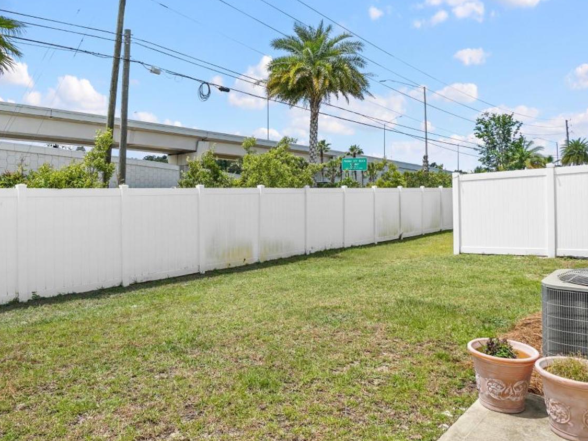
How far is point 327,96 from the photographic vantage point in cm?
2011

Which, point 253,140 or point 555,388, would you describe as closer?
point 555,388

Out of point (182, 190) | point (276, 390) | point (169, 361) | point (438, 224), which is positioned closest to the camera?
point (276, 390)

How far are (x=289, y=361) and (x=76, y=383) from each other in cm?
180

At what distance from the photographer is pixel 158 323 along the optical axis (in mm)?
5539

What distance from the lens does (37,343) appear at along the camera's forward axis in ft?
15.7

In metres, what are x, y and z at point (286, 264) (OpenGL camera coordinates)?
(-0.21, -0.96, -10.53)

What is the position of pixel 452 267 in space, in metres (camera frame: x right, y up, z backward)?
(3.18, -0.91, -9.40)

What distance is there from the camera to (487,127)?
3164cm

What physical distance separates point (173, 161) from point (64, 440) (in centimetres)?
3691

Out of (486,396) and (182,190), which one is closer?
(486,396)

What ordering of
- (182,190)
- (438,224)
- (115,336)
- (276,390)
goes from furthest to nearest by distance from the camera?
(438,224), (182,190), (115,336), (276,390)

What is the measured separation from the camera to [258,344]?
4711 millimetres

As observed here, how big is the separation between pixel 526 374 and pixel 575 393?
0.41 m

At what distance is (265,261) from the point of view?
1080 cm

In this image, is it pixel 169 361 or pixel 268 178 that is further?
pixel 268 178

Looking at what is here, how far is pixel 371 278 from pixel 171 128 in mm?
25509

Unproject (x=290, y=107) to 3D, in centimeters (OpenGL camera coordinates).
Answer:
(-21, 528, -2049)

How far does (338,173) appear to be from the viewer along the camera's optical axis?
32.8 meters

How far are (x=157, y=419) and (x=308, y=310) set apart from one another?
3.11m

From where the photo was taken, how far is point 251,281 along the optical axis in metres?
8.37

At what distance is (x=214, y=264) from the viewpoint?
31.5ft

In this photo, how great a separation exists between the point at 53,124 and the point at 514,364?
89.5ft
